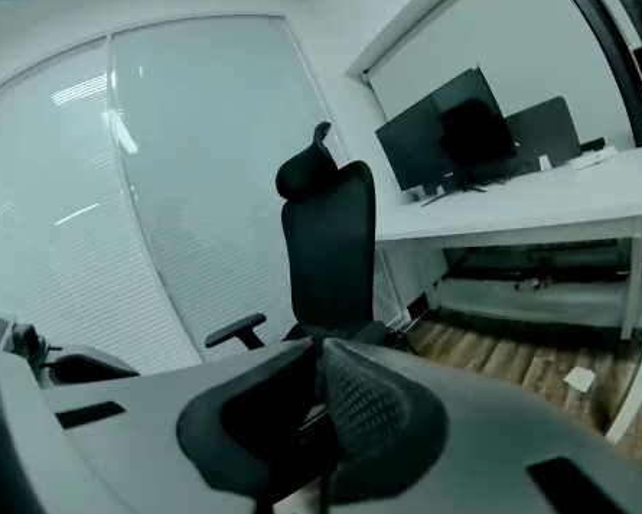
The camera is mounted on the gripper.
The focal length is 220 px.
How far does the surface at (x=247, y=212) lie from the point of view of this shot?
Approximately 40.6 in.
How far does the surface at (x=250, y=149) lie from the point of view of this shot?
Approximately 40.5 in.
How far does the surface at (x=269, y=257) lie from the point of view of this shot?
Approximately 42.7 in.
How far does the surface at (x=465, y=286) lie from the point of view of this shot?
Approximately 57.4 in.
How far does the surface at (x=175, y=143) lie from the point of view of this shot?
Approximately 33.6 in.
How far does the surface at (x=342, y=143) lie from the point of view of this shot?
Approximately 50.9 in.
